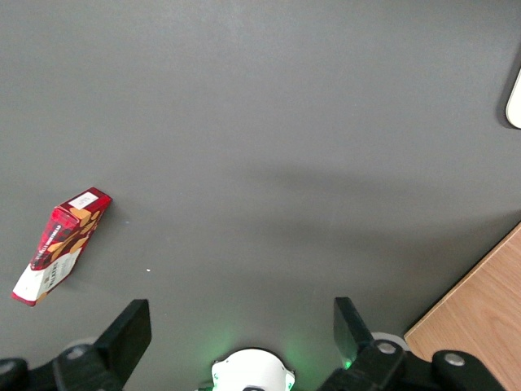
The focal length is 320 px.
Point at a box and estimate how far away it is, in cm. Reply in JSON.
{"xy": [73, 223], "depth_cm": 49.1}
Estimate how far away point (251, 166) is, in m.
0.552
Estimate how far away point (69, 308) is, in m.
0.678
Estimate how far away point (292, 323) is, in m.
0.672
